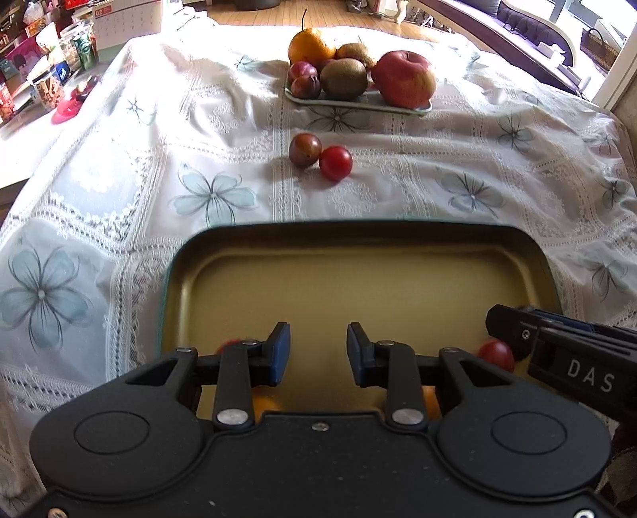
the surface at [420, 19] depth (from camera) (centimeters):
173
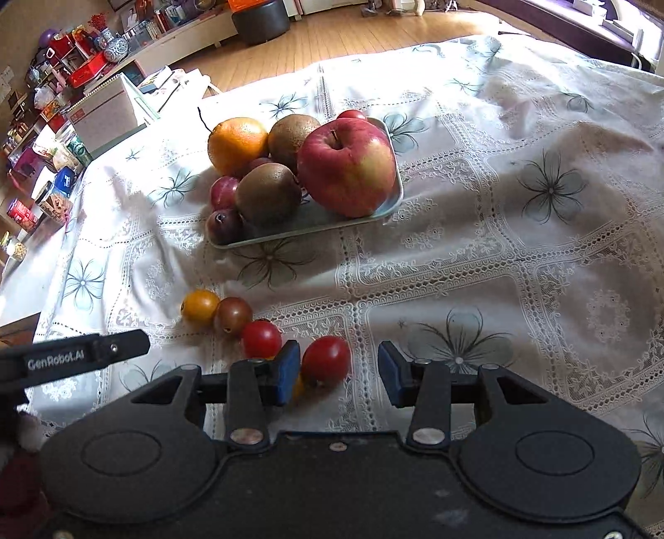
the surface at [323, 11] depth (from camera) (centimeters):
188
